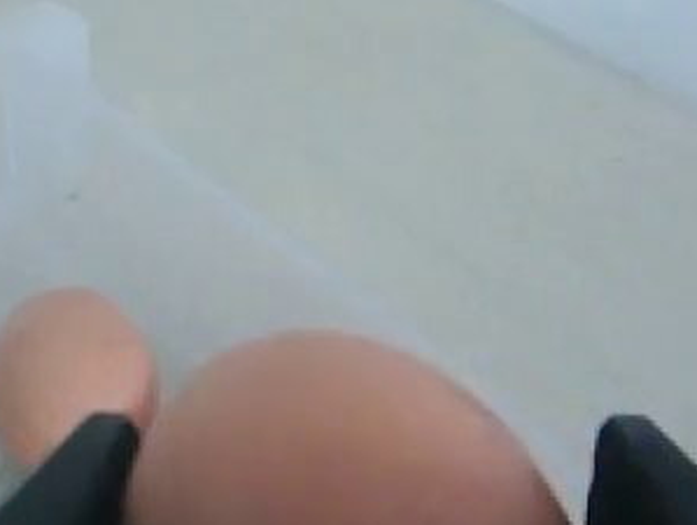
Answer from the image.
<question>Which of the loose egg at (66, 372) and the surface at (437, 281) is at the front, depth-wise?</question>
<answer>loose egg at (66, 372)</answer>
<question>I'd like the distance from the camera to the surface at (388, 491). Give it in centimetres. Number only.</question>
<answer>9.4</answer>
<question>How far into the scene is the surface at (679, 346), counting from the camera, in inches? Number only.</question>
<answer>15.3</answer>
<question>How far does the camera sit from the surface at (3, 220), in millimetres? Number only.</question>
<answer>384</answer>
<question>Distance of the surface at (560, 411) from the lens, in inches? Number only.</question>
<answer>14.3</answer>
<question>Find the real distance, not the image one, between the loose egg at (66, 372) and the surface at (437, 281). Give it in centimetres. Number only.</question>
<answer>14.2</answer>
